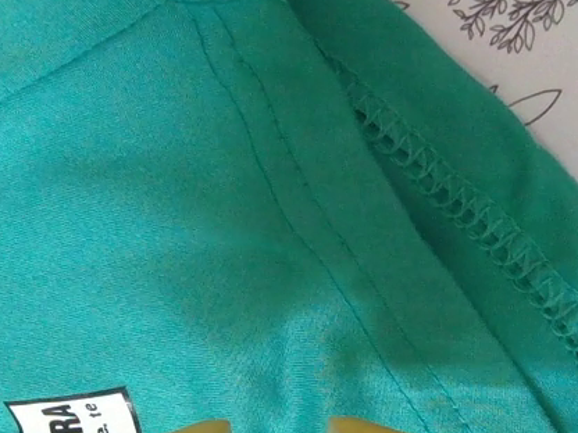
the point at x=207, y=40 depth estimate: 10.3 cm
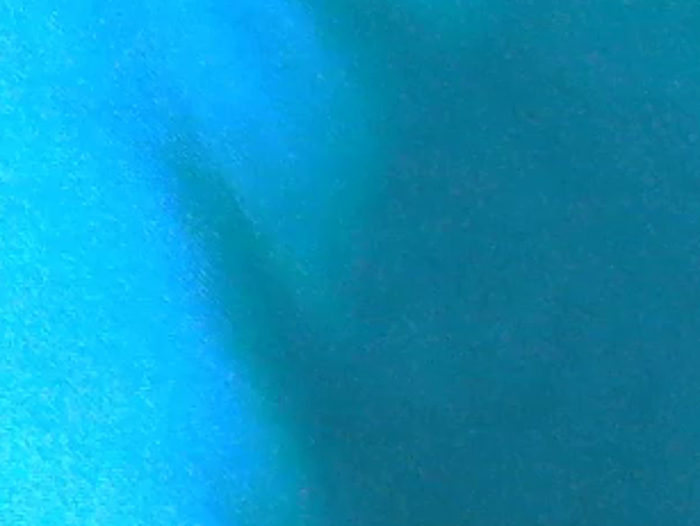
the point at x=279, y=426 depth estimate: 11.0 cm
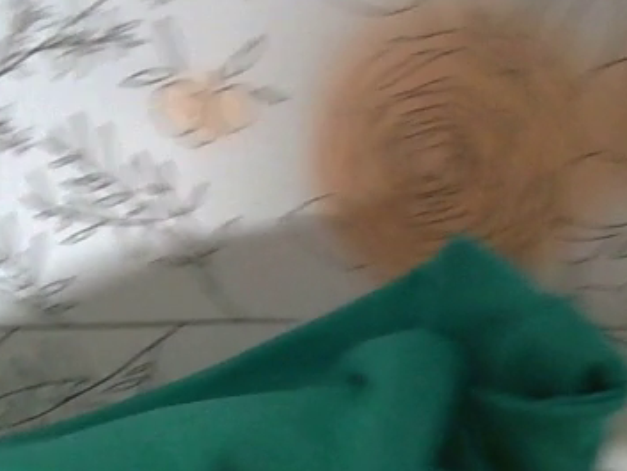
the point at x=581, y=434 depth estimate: 9.7 cm
